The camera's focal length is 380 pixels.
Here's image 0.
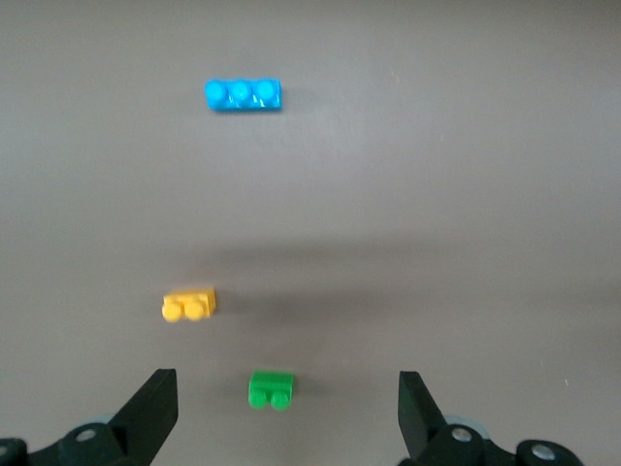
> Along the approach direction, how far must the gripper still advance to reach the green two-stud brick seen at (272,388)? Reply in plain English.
Estimated 37.6 cm.
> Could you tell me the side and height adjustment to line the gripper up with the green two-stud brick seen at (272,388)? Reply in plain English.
Roughly 5.2 cm to the left and 19.6 cm down.
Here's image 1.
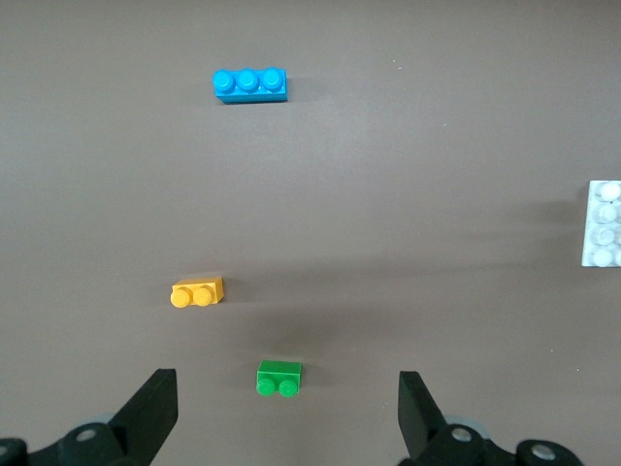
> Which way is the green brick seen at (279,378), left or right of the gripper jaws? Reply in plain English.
Hmm, left.
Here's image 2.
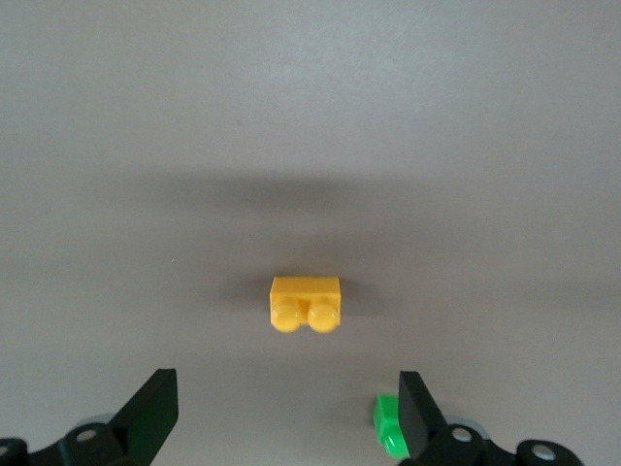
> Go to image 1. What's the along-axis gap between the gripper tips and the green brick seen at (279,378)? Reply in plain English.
Approx. 37.5 cm.
